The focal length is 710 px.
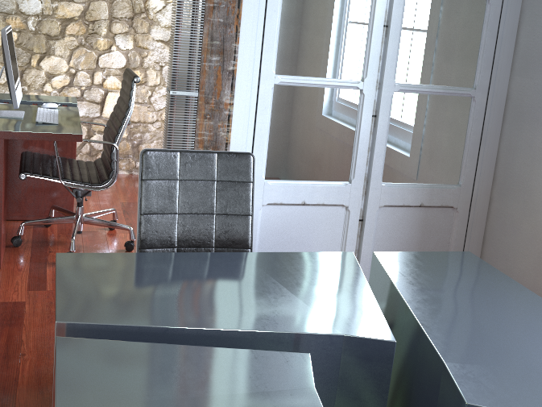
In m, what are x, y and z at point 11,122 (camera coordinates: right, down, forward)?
(-1.37, -0.42, 3.71)

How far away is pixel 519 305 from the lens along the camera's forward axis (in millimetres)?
2169

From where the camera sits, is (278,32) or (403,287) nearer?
(403,287)

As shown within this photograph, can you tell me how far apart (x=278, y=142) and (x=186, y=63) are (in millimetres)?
526

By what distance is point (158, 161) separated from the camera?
2.56 metres

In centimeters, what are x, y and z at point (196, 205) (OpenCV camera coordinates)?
(-27, 1, 261)

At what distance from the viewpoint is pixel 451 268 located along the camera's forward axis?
2.42m

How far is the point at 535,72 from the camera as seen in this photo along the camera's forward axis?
3073 millimetres

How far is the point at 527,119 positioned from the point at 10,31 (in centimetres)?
275

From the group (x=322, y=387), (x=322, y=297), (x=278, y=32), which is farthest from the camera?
(x=278, y=32)

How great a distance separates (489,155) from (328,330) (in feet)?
5.85

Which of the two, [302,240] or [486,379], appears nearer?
[486,379]

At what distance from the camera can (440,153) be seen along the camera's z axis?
326 centimetres

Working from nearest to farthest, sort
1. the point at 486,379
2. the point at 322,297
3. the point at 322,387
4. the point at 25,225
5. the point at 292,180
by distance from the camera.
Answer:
the point at 486,379 < the point at 322,387 < the point at 322,297 < the point at 292,180 < the point at 25,225

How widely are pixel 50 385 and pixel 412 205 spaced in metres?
1.72

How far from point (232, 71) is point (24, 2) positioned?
312 centimetres

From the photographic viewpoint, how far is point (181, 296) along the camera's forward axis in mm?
1975

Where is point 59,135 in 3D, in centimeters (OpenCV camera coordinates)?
(-107, -34, 358)

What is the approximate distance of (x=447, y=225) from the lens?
3383mm

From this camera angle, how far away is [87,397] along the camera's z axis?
1.45 metres

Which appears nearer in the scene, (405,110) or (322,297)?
(322,297)

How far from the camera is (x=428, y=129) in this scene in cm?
321

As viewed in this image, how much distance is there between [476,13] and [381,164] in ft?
2.58
